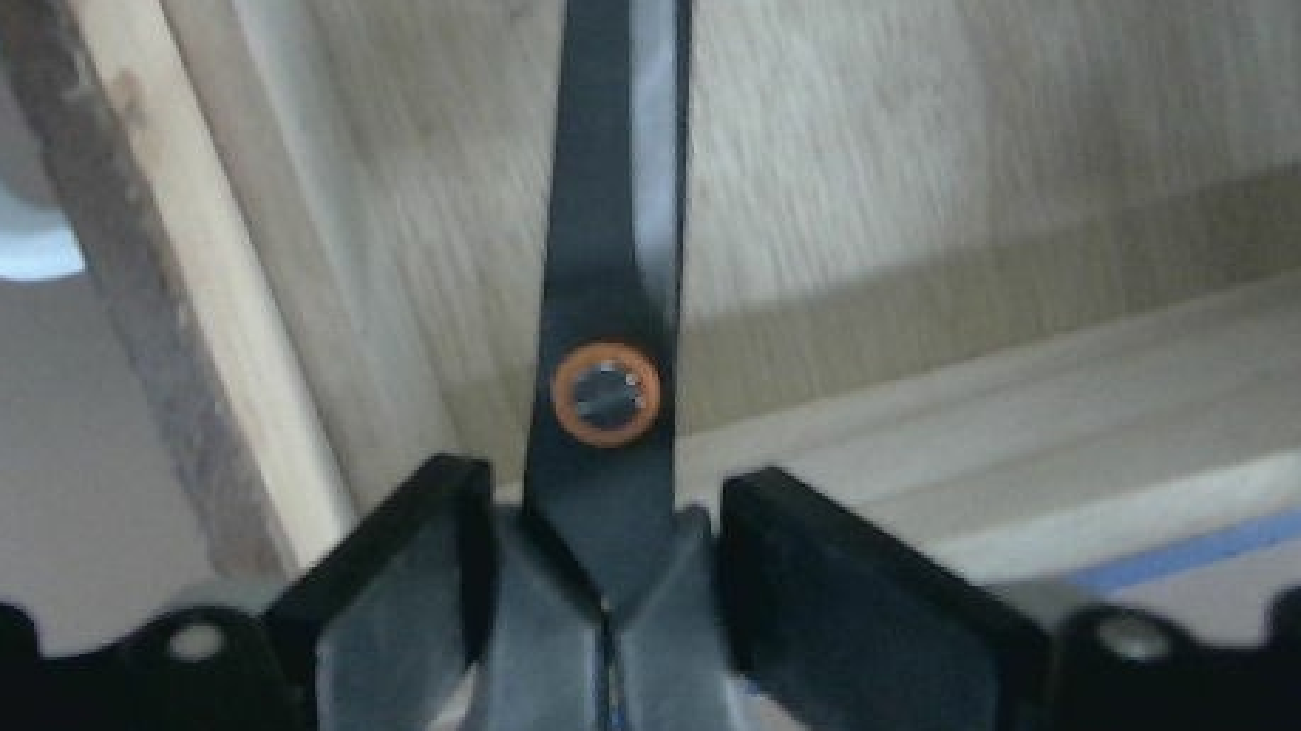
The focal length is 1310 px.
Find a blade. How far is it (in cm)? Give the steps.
Pixel: (622, 89)
Endpoints: (565, 48), (686, 52)
Size in pixels = √((686 - 565)² + (52 - 48)²) = 121 px
Physical size ≈ 1.2 cm
Depth = focal length · physical size / size in pixels = 1310 · 1.2 / 121 = 13.0 cm
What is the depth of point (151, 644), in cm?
10.1
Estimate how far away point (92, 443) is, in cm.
34.0
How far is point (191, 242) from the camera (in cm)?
16.5
